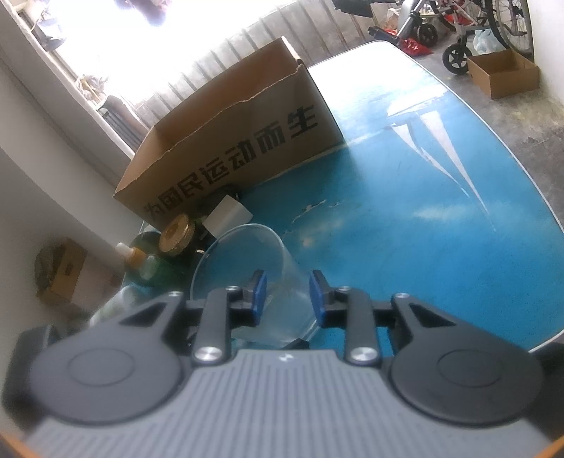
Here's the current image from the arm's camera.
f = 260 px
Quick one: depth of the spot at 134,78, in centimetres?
180.9 cm
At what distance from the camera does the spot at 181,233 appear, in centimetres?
30.2 cm
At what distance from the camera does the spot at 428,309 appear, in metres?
0.076 m
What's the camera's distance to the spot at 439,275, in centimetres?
16.9 cm
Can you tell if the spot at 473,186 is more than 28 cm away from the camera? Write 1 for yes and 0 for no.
0
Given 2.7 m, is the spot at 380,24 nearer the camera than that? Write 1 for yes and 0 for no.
1
